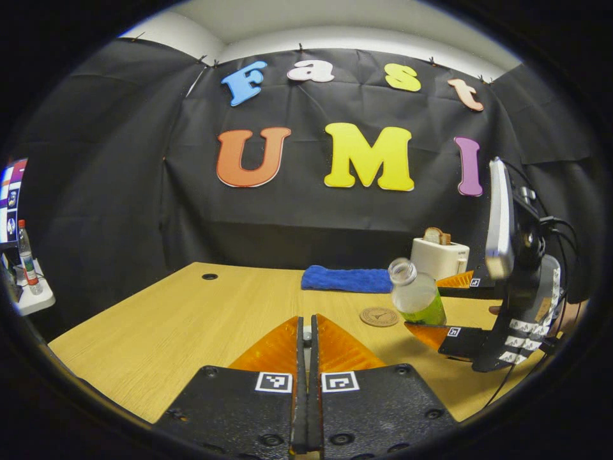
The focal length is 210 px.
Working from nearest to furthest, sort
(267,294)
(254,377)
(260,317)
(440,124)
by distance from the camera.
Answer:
(254,377)
(260,317)
(267,294)
(440,124)

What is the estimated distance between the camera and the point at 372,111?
0.671m

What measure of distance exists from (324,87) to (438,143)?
1.823 feet

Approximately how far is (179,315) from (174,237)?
1.788 feet

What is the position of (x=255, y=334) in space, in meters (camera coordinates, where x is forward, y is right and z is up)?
(0.311, -0.090, -0.210)

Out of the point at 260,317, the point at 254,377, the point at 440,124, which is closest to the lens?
the point at 254,377

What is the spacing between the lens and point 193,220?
2.450 ft

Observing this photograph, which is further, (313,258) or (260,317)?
(313,258)

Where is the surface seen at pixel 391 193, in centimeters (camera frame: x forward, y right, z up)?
(67.6, 30.2, 14.8)

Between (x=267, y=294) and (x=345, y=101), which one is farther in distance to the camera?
(x=345, y=101)

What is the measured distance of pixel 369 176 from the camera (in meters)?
0.682

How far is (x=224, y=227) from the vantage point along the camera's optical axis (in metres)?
0.729

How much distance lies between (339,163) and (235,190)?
40.3 centimetres

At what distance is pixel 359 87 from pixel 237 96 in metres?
0.567

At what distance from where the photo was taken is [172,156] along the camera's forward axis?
72.0 cm

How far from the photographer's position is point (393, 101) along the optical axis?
654 millimetres

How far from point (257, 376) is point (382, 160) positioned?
2.523 ft

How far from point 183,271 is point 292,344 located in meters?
0.656

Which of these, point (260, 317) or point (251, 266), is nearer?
point (260, 317)

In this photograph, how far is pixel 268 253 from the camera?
723mm

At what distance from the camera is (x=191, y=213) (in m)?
0.744

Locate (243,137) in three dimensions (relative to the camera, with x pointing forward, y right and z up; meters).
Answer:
(0.736, -0.259, 0.434)

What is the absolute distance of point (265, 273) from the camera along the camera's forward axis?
654 millimetres
